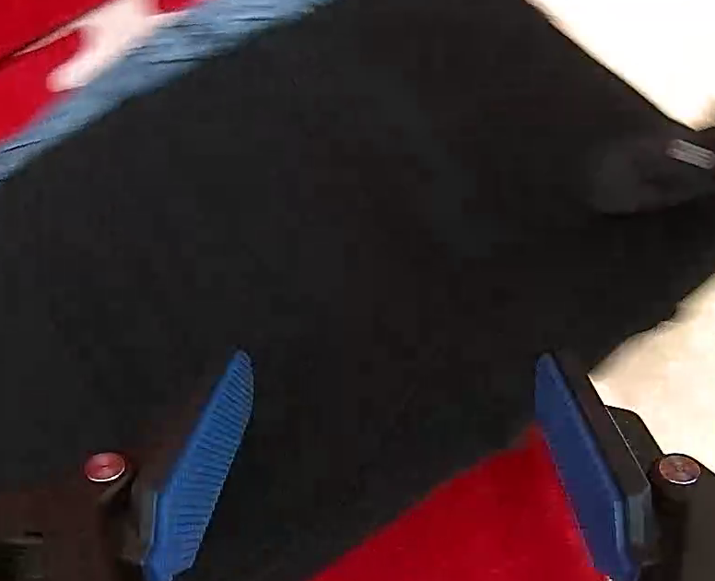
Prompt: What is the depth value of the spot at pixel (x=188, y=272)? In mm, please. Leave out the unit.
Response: 178

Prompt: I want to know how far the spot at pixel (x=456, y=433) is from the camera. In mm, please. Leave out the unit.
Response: 163

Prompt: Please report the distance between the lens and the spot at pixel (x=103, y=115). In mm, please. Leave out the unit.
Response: 197

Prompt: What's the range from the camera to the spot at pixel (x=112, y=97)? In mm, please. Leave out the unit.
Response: 198

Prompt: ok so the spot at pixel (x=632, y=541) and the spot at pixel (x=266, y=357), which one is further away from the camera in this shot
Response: spot at pixel (x=266, y=357)

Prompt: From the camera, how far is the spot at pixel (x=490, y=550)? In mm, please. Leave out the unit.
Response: 192

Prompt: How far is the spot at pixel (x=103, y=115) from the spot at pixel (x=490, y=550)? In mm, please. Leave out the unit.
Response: 218

